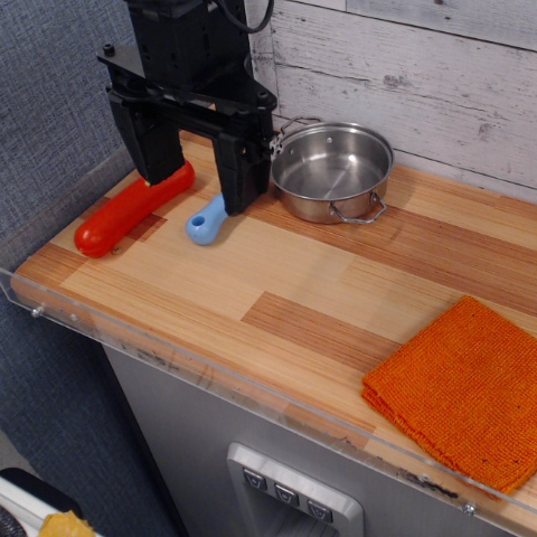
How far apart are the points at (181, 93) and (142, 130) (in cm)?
4.8
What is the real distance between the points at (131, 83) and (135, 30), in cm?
4.0
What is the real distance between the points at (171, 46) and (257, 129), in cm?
5.0
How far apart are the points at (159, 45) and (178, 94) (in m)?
0.022
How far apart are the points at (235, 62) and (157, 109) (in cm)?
4.6
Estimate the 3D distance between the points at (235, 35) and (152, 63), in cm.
4.0
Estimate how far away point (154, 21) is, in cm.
28.4
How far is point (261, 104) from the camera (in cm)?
29.4
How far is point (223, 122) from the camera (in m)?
0.317
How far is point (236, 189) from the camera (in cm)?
32.3
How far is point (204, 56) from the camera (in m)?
0.300
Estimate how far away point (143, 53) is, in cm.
30.0
